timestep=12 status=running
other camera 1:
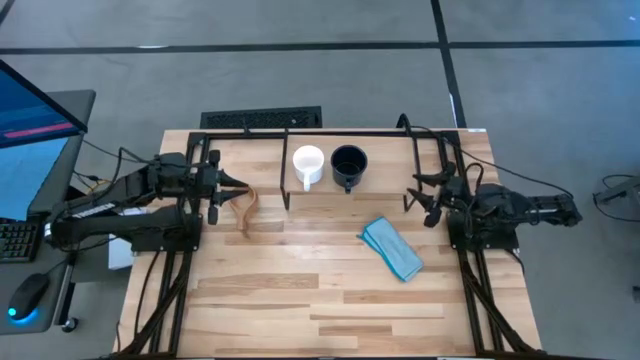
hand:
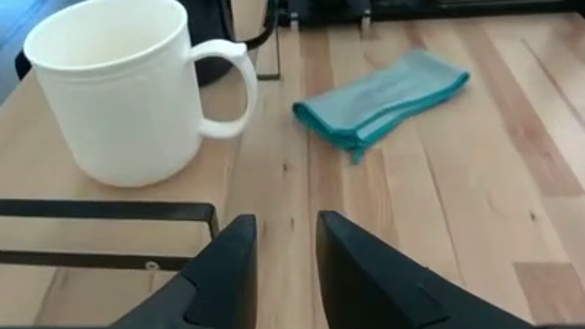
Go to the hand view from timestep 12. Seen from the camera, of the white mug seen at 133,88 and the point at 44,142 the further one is the point at 44,142.
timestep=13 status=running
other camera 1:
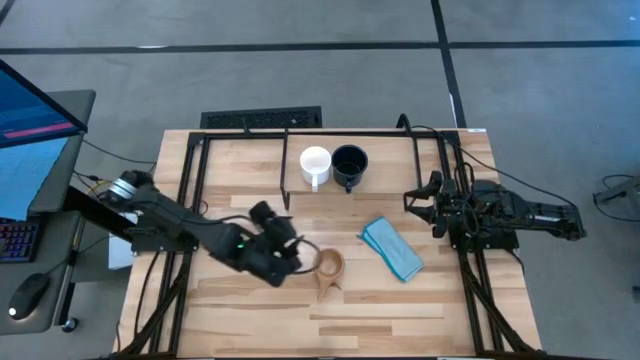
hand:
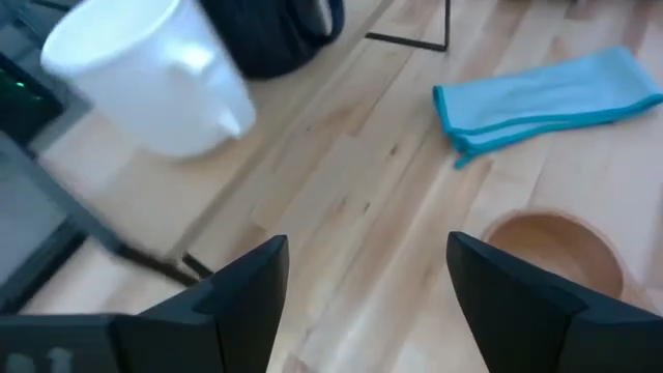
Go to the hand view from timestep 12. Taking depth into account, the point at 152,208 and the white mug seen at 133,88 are 60 mm apart.
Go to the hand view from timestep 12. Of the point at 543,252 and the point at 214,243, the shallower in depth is the point at 214,243.
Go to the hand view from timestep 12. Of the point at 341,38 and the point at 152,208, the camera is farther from the point at 341,38.
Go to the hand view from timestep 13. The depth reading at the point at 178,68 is 181 mm.
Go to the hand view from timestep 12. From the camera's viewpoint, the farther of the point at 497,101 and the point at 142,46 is the point at 497,101.
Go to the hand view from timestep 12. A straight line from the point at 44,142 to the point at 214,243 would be 281 mm long.
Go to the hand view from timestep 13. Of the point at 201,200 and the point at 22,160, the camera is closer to the point at 201,200.
